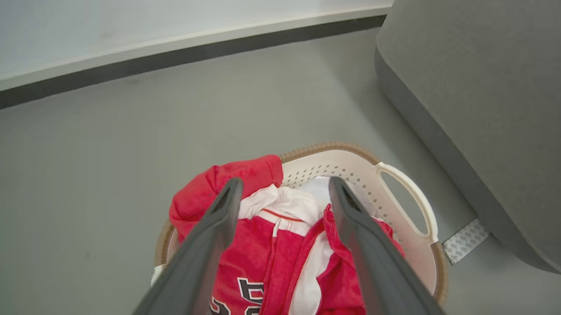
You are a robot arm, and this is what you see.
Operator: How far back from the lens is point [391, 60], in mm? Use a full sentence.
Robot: Point [391, 60] is at a depth of 426mm.
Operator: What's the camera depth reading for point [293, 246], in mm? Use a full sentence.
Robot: The scene depth at point [293, 246] is 258mm.
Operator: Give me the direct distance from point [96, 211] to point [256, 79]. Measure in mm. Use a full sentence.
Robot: distance from point [96, 211] to point [256, 79] is roughly 428mm
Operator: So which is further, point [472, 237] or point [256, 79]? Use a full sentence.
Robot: Depth comparison of point [472, 237] and point [256, 79]: the farther is point [256, 79].
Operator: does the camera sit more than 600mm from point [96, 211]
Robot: no
